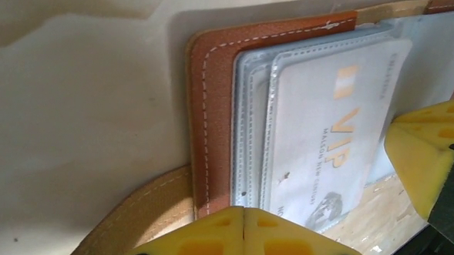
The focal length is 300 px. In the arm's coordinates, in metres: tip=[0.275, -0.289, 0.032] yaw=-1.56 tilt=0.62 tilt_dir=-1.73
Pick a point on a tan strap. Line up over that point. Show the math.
Tan strap: at (131, 225)
Where the gripper would land: (225, 199)
Gap right in the image ≈ -0.029 m
Gap up in the image ≈ 0.004 m
Image right, in the arm's axes = (cos(yaw), sin(yaw)) = (cos(-1.56), sin(-1.56)) = (0.011, -1.000)
Image up, in the arm's axes = (-sin(yaw), cos(yaw)) = (1.000, 0.011)
Move = gap right · image right + gap up · image up = -0.029 · (0.011, -1.000) + 0.004 · (1.000, 0.011) = (0.004, 0.029) m
Target = tip + move = (0.275, -0.289) + (0.004, 0.029) = (0.279, -0.260) m
Length of the move = √(0.004² + 0.029²) = 0.029 m
Already lined up (within 0.02 m)? 0.029 ≥ 0.02, so no
